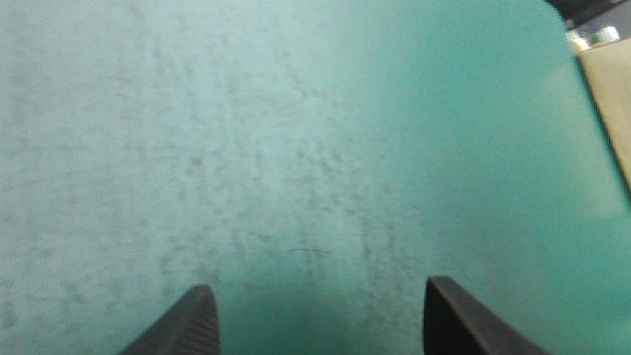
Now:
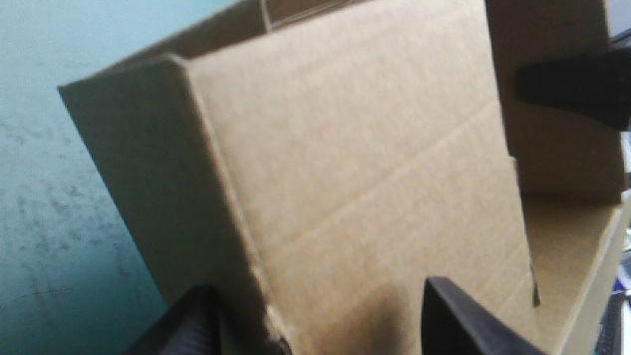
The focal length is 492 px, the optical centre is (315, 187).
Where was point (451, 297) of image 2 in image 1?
on the gripper
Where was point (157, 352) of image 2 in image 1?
on the gripper
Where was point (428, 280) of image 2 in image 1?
on the gripper
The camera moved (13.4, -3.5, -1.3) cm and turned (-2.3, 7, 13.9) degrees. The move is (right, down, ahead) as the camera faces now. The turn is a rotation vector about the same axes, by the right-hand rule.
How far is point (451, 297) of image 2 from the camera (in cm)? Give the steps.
Same point in image 1: it moves with the camera, so can't triangulate
Depth by eye ≈ 10.3 cm
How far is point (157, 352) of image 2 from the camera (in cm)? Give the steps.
Same point in image 1: it moves with the camera, so can't triangulate
Depth by eye ≈ 8.6 cm
